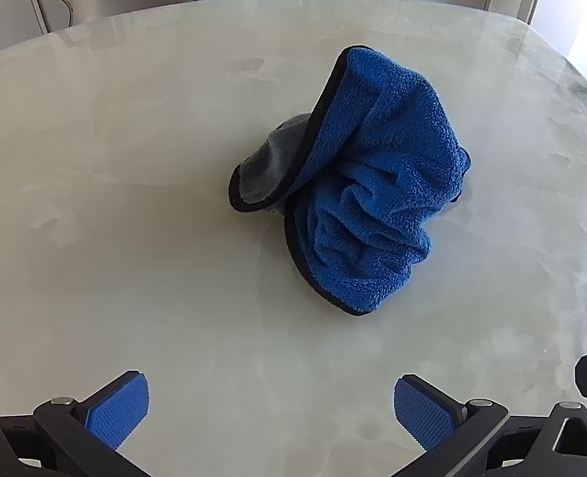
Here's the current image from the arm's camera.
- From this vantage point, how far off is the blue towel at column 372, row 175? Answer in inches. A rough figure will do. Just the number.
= 10
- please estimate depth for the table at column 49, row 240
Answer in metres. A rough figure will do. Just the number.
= 0.30
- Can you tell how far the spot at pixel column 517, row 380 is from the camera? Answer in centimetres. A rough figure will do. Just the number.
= 24
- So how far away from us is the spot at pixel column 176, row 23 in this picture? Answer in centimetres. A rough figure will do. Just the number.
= 54
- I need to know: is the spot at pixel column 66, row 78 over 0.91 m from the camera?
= No.
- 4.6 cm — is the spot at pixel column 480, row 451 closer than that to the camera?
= No.
